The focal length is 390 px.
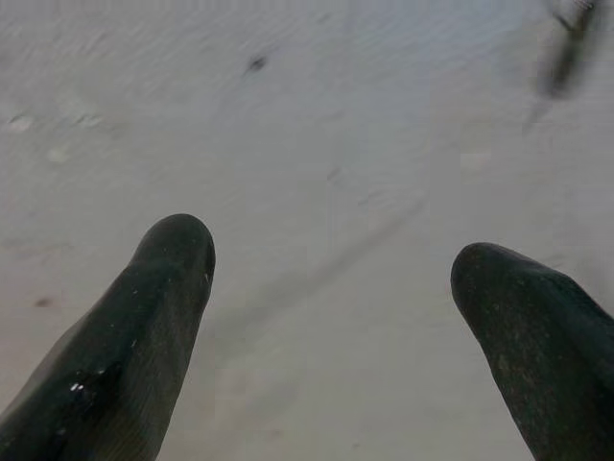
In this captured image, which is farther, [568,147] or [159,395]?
[568,147]

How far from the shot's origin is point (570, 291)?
0.073 metres

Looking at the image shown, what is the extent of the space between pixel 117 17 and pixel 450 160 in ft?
0.714

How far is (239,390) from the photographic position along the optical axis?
381 millimetres

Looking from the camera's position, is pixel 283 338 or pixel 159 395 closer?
pixel 159 395

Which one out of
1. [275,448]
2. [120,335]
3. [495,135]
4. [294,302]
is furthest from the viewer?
[275,448]

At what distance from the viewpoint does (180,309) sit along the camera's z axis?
3.05 inches

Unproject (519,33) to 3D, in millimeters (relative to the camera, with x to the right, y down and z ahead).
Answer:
(120, -114, 223)

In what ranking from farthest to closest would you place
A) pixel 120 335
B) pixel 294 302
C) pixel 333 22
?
pixel 294 302 → pixel 333 22 → pixel 120 335

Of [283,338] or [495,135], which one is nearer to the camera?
[495,135]

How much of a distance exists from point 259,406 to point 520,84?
0.364 m

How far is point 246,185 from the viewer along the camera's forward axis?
265 millimetres

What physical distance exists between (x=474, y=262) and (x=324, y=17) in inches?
6.90

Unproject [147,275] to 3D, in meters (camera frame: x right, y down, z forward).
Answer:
(-0.031, 0.009, 0.074)

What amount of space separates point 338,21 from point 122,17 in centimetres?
11.7

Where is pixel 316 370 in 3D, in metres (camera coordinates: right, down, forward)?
(0.004, 0.134, 0.372)

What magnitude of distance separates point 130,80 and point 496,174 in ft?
0.799

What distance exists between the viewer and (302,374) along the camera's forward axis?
37.3 centimetres

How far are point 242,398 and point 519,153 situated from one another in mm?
330

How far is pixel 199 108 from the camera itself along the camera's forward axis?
0.236m

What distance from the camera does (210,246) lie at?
0.099m

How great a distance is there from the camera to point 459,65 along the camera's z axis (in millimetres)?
232

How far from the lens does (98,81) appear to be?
224 millimetres
